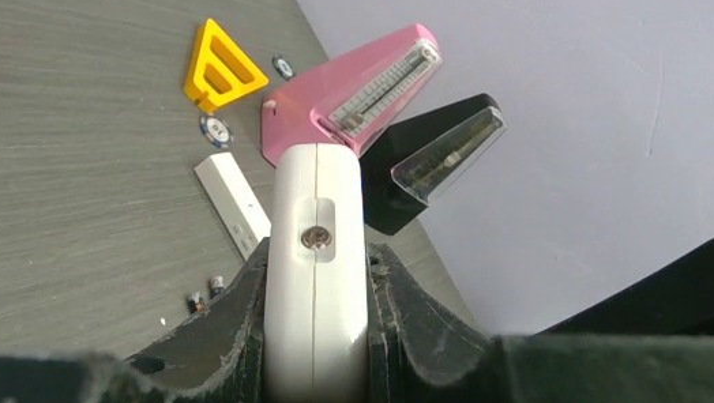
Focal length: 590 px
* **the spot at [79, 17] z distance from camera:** 49.2 centimetres
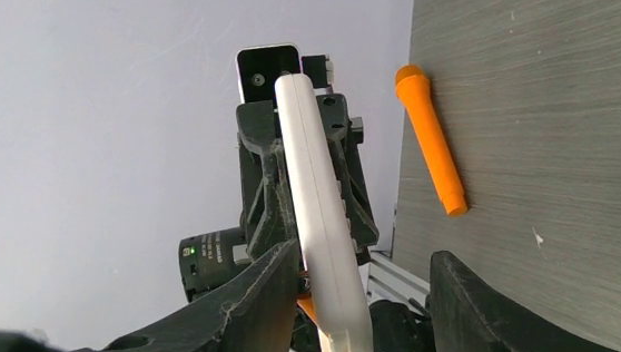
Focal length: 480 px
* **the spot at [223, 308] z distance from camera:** 9.5 centimetres
